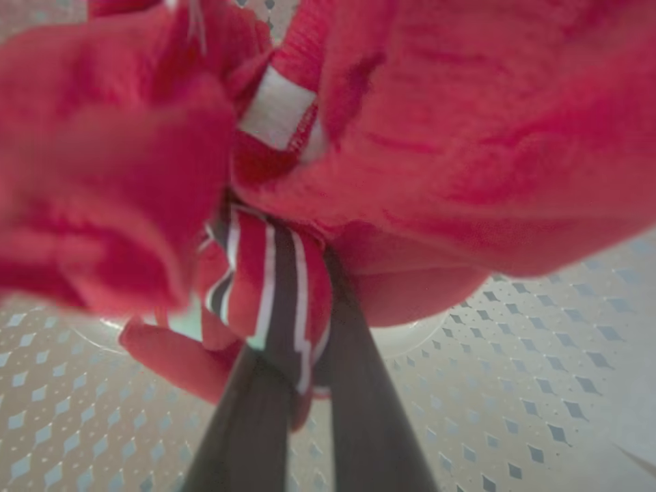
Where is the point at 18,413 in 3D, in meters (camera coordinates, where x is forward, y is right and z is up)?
(0.139, -0.136, -0.073)

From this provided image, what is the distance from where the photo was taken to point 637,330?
0.472 feet

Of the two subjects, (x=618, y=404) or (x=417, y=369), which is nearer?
(x=618, y=404)

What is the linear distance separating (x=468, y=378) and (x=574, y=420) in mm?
61

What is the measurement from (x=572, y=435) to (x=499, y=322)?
0.067 metres

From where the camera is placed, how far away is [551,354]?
17.6 centimetres

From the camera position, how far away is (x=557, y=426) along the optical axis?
16.4 cm

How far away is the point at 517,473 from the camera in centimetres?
16.6

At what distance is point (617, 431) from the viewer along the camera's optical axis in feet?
0.471

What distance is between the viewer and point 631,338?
14.6 centimetres

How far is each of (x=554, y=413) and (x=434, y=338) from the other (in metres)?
0.089

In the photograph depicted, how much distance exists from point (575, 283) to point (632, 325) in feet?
0.096

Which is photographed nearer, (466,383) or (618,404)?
(618,404)

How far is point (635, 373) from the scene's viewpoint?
0.468 feet

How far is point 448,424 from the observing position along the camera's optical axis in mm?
202

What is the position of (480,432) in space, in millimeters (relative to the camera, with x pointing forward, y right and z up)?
(189, 84, -103)

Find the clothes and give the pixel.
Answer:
(496,137)

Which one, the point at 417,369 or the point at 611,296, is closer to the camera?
the point at 611,296
